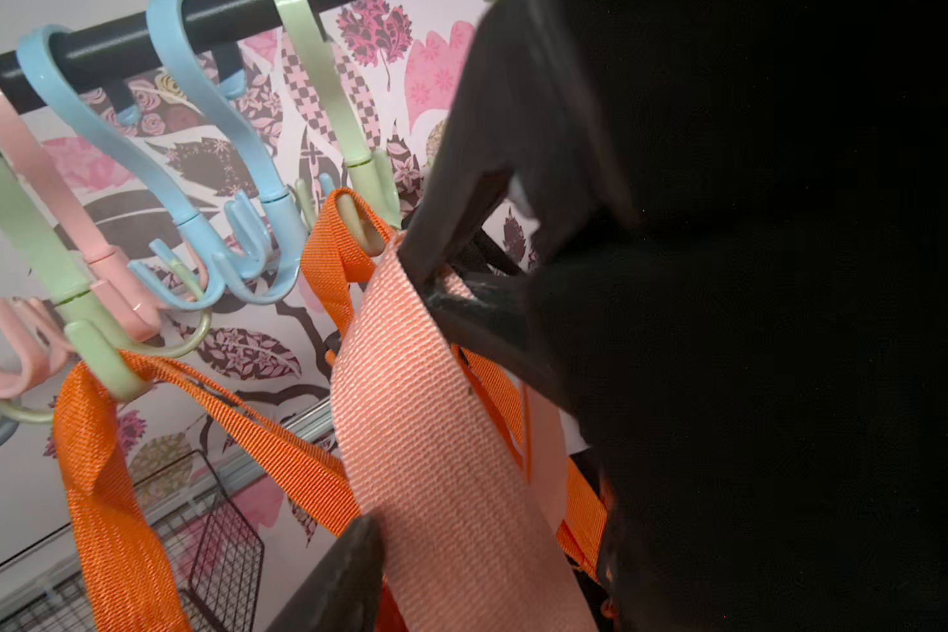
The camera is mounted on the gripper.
To reach the strap at (x=465, y=454), the blue hook at (x=210, y=95) would have to move horizontally in the image, toward the right.
Toward the blue hook at (x=210, y=95), the strap at (x=465, y=454) must move in the image in this vertical direction: up.
Pushing the strap at (x=465, y=454) to the blue hook at (x=210, y=95) moves it, in depth from the camera, farther
